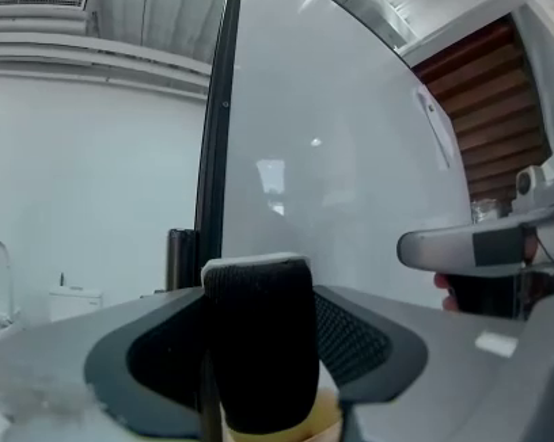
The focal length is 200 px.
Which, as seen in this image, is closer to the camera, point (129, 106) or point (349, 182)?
point (349, 182)

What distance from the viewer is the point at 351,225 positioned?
0.810 ft

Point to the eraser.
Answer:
(261,368)

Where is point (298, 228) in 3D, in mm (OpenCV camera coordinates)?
(20, 7, 199)

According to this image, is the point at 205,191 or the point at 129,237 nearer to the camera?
the point at 205,191

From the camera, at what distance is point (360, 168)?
10.64 inches

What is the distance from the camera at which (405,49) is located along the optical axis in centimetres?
124.2

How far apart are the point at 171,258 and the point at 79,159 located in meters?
1.96

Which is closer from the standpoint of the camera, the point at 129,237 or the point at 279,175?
the point at 279,175

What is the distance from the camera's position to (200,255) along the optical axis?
0.14 metres

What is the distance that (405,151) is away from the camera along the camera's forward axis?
37.6cm

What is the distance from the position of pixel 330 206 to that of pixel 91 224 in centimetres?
182.4

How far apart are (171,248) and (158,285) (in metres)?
1.75

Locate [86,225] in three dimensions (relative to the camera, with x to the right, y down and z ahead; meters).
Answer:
(-1.483, 0.105, 1.229)

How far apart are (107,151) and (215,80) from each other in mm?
1857

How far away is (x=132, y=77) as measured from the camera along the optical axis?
4.371ft

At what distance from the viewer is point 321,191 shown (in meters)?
0.22

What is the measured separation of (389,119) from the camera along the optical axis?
353mm
